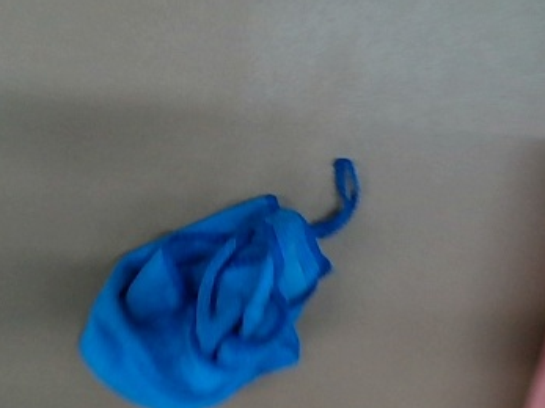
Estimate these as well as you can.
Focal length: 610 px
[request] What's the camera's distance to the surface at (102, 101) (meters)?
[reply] 0.308 m
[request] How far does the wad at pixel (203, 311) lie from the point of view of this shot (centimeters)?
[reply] 28.8 cm
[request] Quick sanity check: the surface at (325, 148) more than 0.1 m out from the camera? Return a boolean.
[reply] True
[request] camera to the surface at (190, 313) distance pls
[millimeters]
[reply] 296 mm
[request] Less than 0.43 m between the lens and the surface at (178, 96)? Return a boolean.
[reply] True
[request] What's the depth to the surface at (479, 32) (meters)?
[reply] 0.305 m
